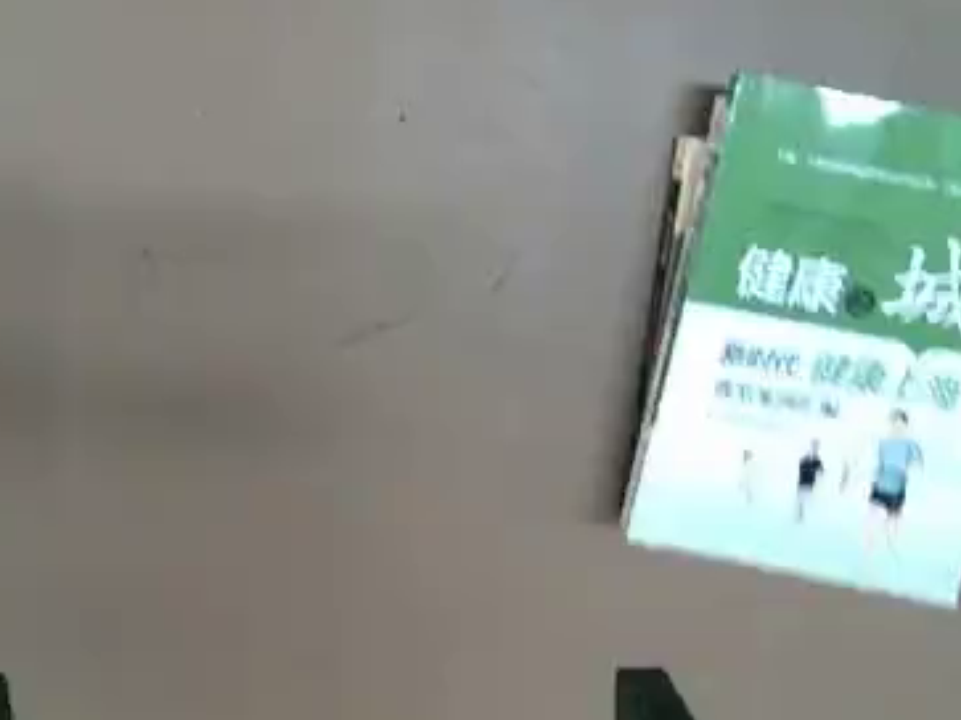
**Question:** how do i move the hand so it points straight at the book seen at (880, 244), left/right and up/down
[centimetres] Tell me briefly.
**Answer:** Just 25.0 cm to the right and 5.0 cm up.

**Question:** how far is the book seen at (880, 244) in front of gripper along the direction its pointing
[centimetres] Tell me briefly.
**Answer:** 34.9 cm.

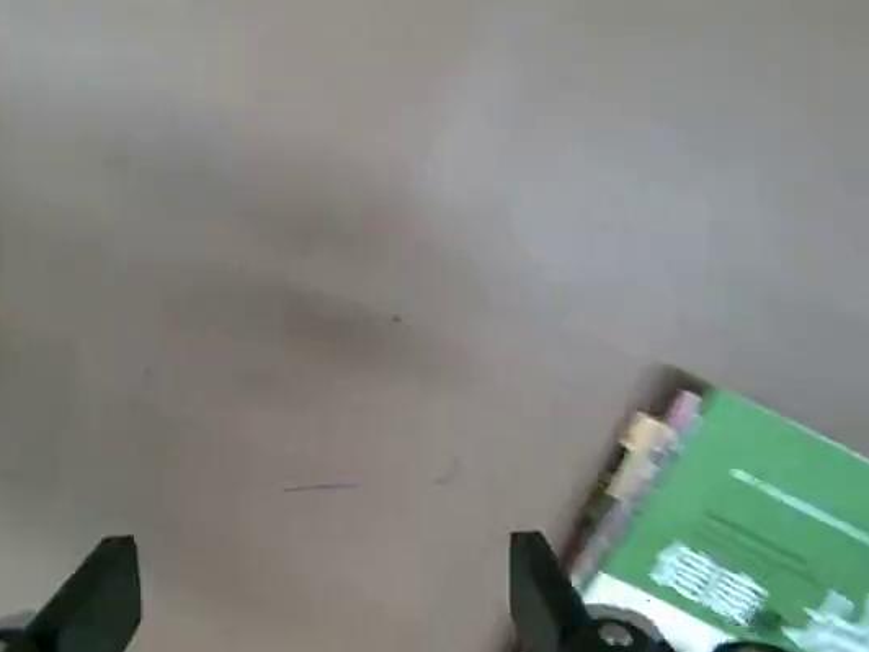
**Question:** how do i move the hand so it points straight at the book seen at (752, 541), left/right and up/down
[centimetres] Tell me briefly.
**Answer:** Just 20.4 cm to the right and 7.8 cm down.

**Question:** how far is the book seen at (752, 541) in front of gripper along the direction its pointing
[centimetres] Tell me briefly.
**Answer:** 15.4 cm.

